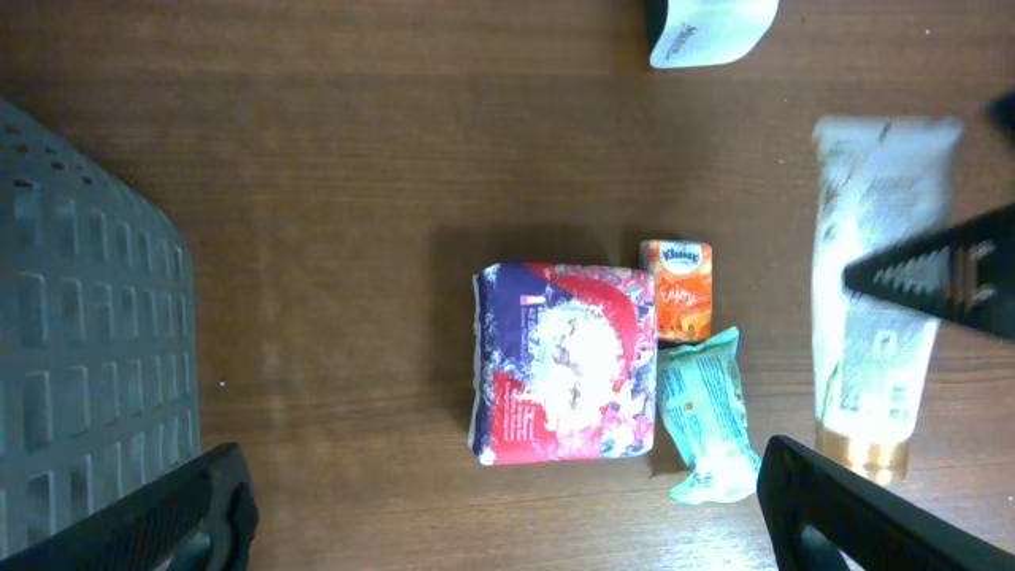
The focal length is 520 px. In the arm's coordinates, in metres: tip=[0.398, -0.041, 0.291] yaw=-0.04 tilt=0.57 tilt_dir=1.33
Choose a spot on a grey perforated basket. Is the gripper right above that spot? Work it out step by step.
Grey perforated basket: at (100, 429)
Going straight down, the gripper lands at: (457, 372)
Offset right in the picture ~ -0.166 m
Offset up in the picture ~ -0.019 m
Picture right, in the arm's axes = (cos(yaw), sin(yaw)) = (cos(-0.04), sin(-0.04)) = (0.999, -0.040)
Picture up, in the arm's axes = (-sin(yaw), cos(yaw)) = (0.040, 0.999)
Move = offset right * picture right + offset up * picture up = -0.166 * (0.999, -0.040) + (-0.019) * (0.040, 0.999) = (-0.167, -0.012) m
New position = tip + move = (0.398, -0.041) + (-0.167, -0.012) = (0.231, -0.053) m
Distance to move = sqrt((-0.167)**2 + (-0.012)**2) = 0.167 m
Lined up (within 0.02 m)? 0.167 >= 0.02, so no
